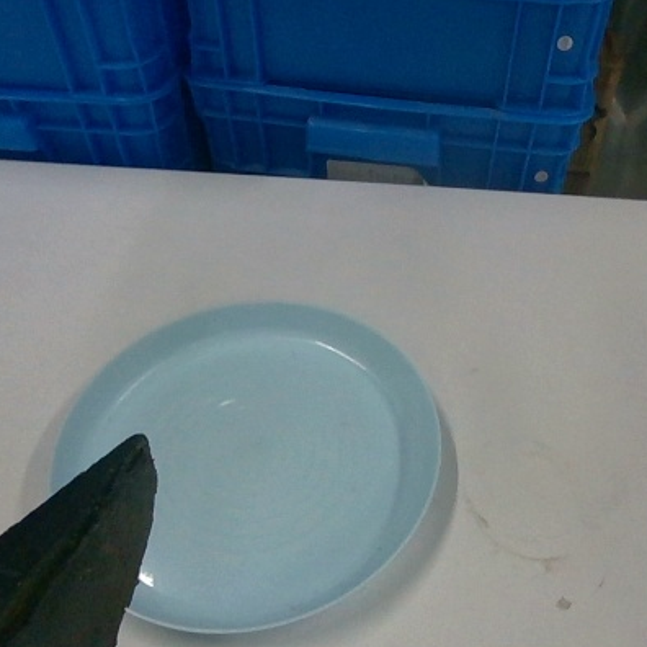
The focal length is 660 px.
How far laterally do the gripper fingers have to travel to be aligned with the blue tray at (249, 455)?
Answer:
70 millimetres to the left
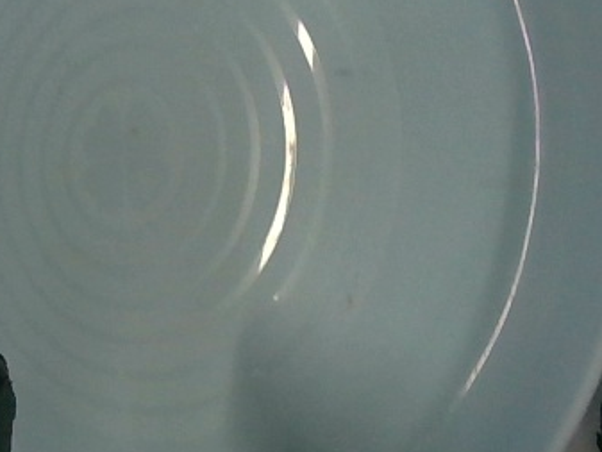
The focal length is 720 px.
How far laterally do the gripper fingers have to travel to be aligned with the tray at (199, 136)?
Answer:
18 millimetres to the left
